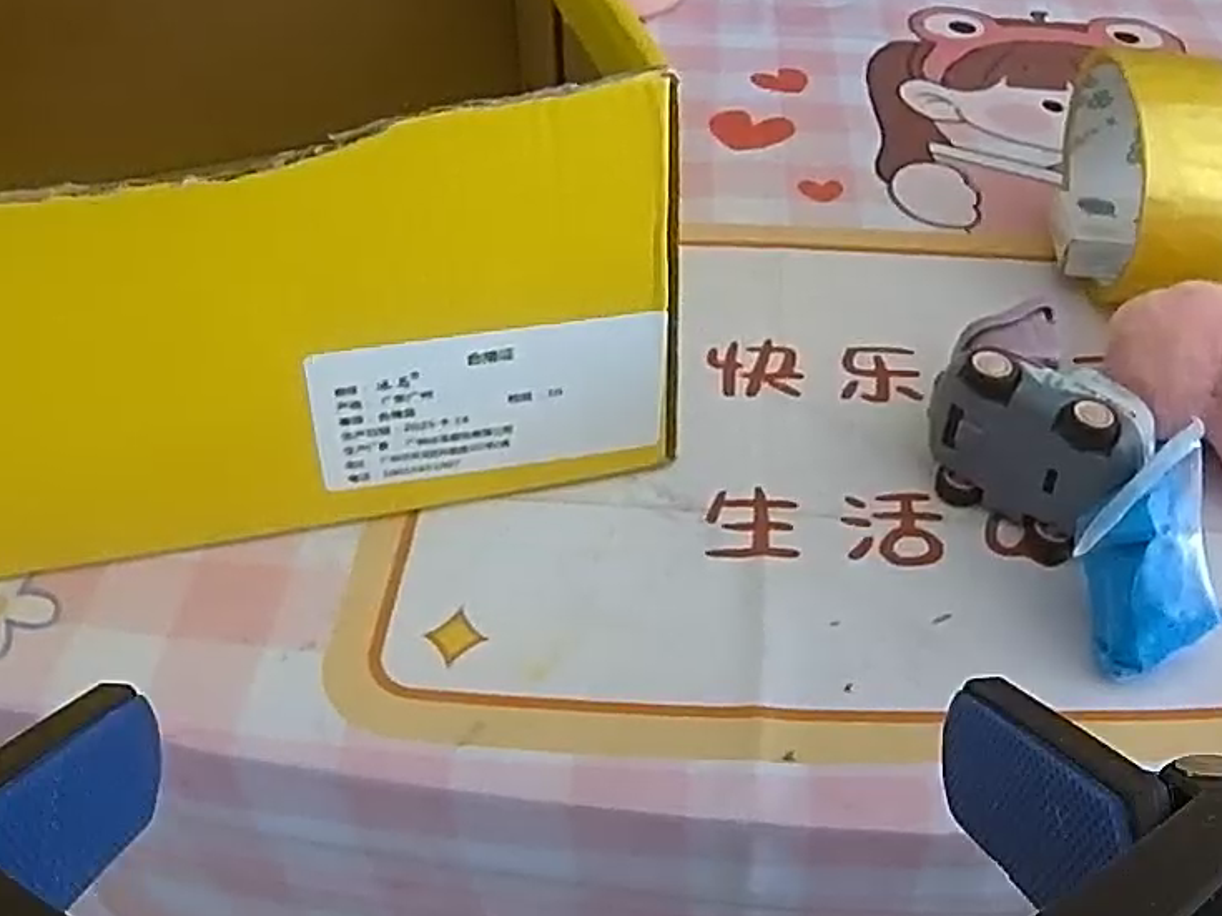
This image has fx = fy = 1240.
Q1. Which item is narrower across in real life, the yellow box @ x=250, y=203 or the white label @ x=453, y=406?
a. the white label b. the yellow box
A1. a.

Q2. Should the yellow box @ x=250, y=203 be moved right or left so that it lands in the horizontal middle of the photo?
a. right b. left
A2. a.

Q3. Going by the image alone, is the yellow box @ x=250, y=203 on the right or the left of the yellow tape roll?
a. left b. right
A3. a.

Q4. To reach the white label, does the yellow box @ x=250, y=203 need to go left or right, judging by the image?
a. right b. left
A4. a.

